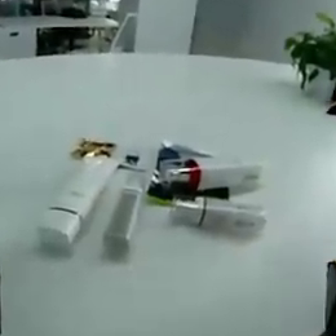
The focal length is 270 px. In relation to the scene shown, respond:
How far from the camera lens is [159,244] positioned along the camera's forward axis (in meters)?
0.314

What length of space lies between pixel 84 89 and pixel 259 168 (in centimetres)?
50.7

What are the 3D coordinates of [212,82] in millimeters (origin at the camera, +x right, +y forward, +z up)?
(158, 922, 300)

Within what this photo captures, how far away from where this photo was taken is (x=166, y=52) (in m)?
2.990

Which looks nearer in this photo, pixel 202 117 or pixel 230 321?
pixel 230 321

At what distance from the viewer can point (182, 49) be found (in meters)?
3.071

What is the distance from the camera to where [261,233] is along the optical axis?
0.346 meters

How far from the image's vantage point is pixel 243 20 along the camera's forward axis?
9.830 ft

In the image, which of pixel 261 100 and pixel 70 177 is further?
pixel 261 100

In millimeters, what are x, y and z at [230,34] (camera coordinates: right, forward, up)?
(838, 3240, 1744)

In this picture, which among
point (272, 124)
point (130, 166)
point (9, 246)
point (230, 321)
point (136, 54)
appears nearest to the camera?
point (230, 321)

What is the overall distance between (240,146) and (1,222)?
1.466 feet

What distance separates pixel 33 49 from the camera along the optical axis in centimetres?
197.2

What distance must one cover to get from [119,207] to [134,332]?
146 mm

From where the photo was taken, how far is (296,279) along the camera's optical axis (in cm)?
28.3

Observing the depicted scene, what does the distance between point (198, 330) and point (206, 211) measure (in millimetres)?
148

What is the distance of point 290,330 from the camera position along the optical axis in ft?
0.748

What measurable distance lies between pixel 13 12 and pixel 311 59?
13.467 ft

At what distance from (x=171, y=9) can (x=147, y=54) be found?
1.968 meters

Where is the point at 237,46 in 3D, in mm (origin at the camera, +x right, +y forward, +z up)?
(904, 3218, 1543)

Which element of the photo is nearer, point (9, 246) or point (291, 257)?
point (9, 246)

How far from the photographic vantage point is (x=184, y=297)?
0.845 feet

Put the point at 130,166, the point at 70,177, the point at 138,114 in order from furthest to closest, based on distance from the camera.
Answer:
1. the point at 138,114
2. the point at 130,166
3. the point at 70,177
